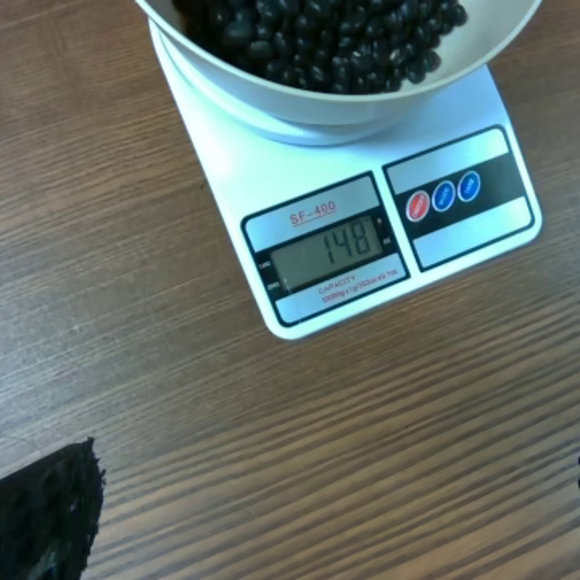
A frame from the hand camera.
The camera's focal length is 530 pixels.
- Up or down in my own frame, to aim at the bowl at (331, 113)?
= up
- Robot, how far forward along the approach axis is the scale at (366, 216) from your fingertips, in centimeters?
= 17.3
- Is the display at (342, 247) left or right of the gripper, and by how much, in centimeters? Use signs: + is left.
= 0.6
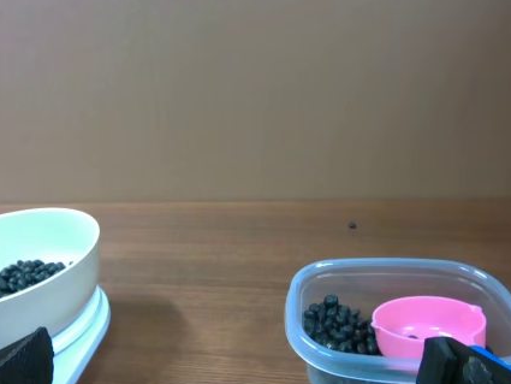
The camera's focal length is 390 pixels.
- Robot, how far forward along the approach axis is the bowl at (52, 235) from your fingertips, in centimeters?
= 28.3
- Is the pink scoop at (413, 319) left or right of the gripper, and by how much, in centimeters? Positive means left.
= -13.3
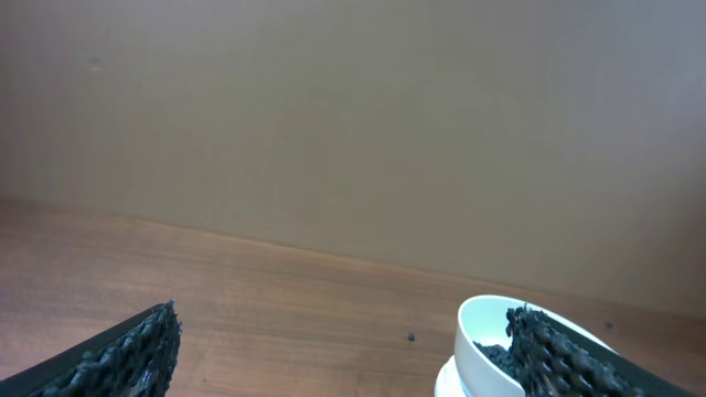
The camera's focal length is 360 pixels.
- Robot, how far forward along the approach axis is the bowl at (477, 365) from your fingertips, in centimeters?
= 14.1
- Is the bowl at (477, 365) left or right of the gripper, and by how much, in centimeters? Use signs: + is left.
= -10.6
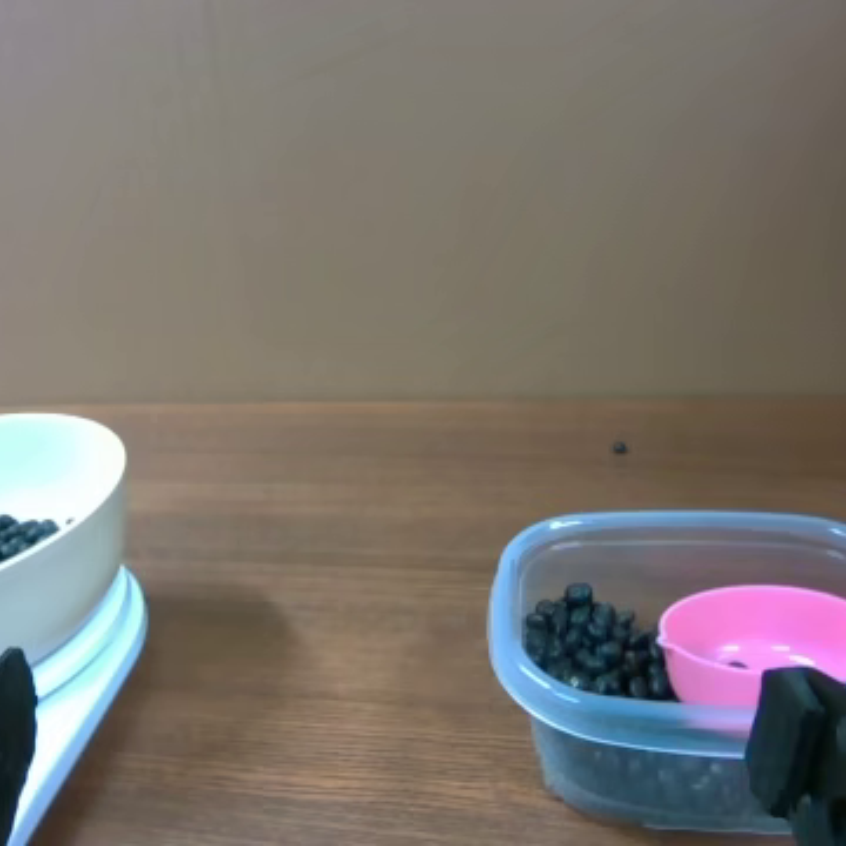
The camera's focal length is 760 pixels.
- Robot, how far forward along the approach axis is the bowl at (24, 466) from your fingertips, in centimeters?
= 28.3
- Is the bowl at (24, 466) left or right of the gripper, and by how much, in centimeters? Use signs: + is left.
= 20.4
